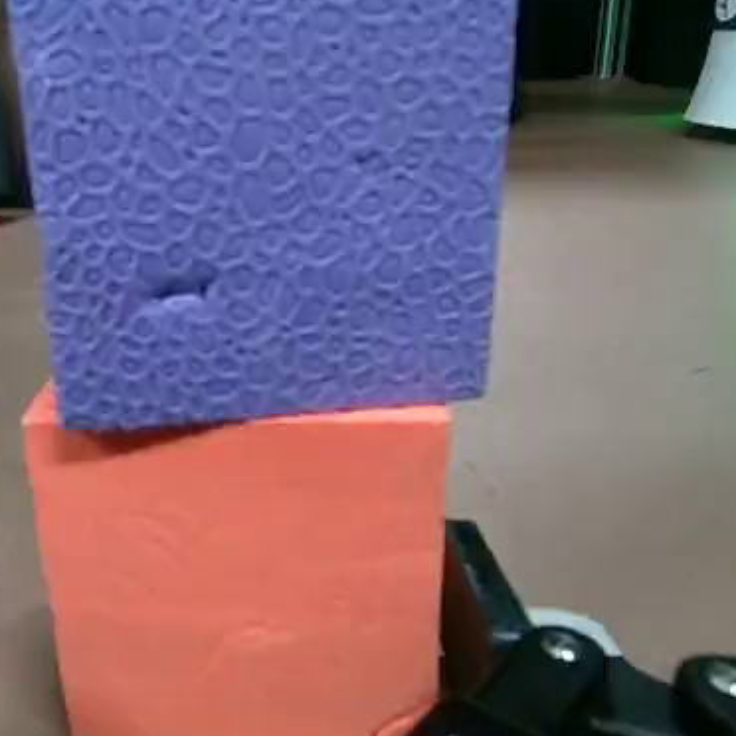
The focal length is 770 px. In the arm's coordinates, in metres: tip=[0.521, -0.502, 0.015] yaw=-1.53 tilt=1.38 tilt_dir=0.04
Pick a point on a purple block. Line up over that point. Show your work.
Purple block: at (266, 123)
Spot straight below the gripper: (223, 598)
Error right in the image: about 0.013 m
Error up in the image: about -0.040 m (measured parallel to the ground, though from here the point appears above the landing spot)
Image right, in the arm's axes = (cos(yaw), sin(yaw)) = (cos(-1.53), sin(-1.53)) = (0.041, -0.999)
Image up, in the arm's axes = (-sin(yaw), cos(yaw)) = (0.999, 0.041)
Move = error right * image right + error up * image up = 0.013 * (0.041, -0.999) + (-0.040) * (0.999, 0.041) = (-0.039, -0.015) m
Goal = tip + move = (0.521, -0.502) + (-0.039, -0.015) = (0.482, -0.517) m
Distance to move = sqrt((-0.039)^2 + (-0.015)^2) = 0.042 m
Lined up before the move (within 0.02 m)? 0.042 >= 0.02, so no
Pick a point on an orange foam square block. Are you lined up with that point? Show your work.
Orange foam square block: at (244, 568)
Spot straight below the gripper: (223, 598)
Error right in the image: about 0.007 m
Error up in the image: about -0.041 m (measured parallel to the ground, though from here the point appears above the landing spot)
Image right, in the arm's axes = (cos(yaw), sin(yaw)) = (cos(-1.53), sin(-1.53)) = (0.041, -0.999)
Image up, in the arm's axes = (-sin(yaw), cos(yaw)) = (0.999, 0.041)
Move = error right * image right + error up * image up = 0.007 * (0.041, -0.999) + (-0.041) * (0.999, 0.041) = (-0.041, -0.009) m
Goal = tip + move = (0.521, -0.502) + (-0.041, -0.009) = (0.480, -0.511) m
Distance to move = sqrt((-0.041)^2 + (-0.009)^2) = 0.042 m
Lined up (within 0.02 m)? 0.042 >= 0.02, so no
